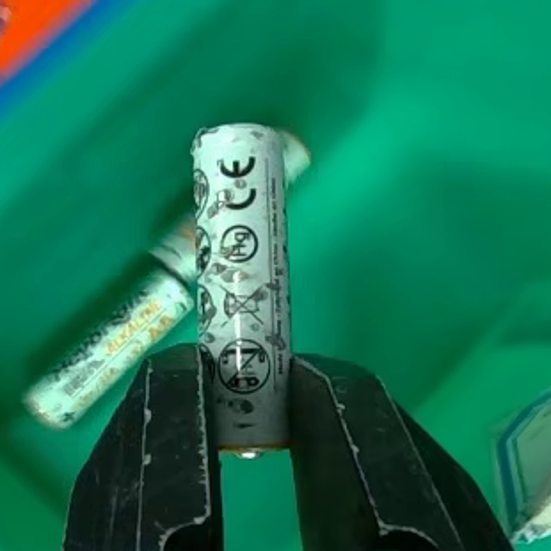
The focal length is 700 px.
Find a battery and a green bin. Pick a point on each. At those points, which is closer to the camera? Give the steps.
Battery: at (237, 157), depth ≈ 11.1 cm
Green bin: at (388, 36), depth ≈ 15.1 cm
Compare the depths: 11.1 < 15.1
Answer: battery
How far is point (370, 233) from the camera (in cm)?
19.3
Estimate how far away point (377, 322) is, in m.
0.194
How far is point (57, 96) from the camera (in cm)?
10.8
